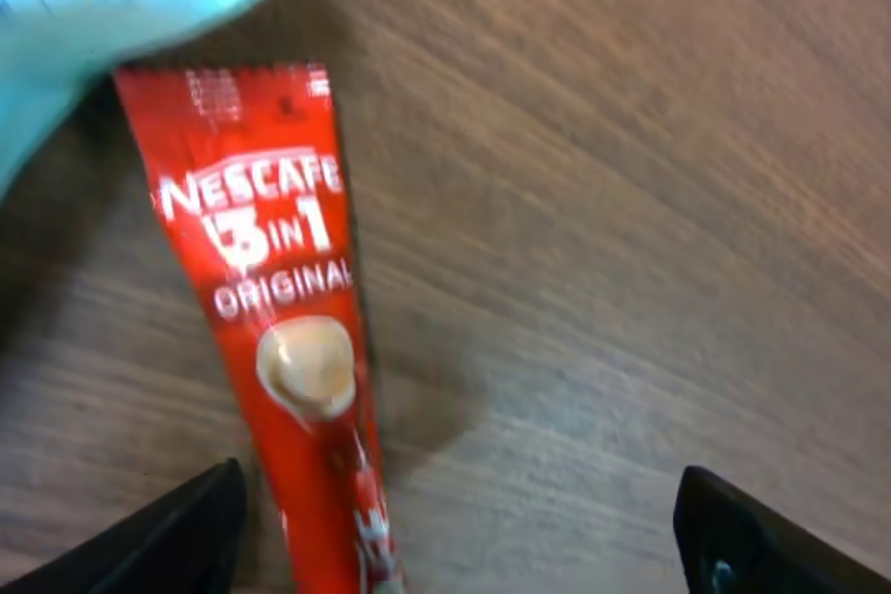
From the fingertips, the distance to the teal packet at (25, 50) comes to 9.2 centimetres.
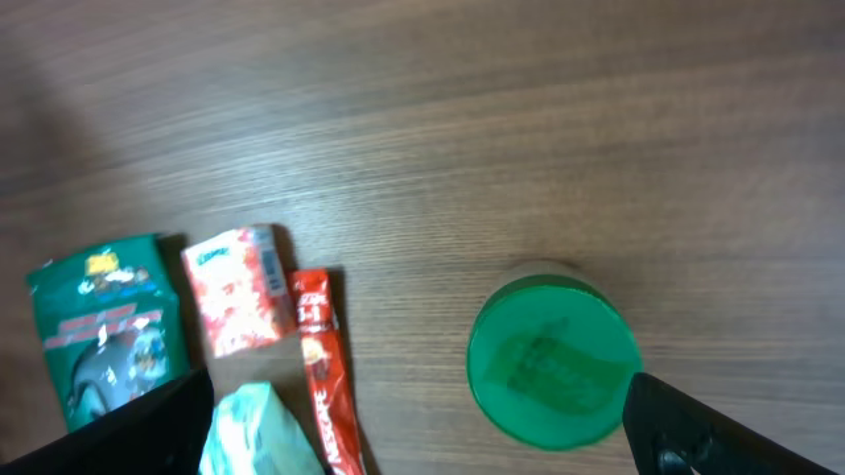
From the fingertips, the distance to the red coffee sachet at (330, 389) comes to 19.3 centimetres.
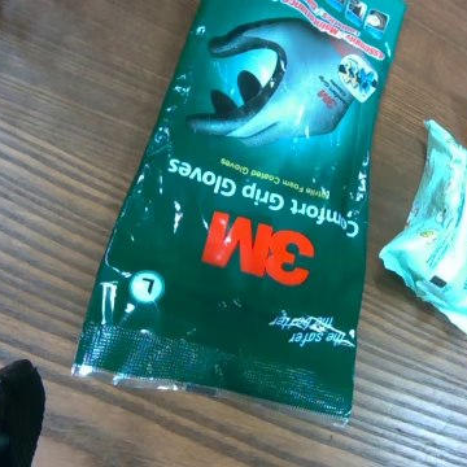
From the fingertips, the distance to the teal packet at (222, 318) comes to 12.0 centimetres.
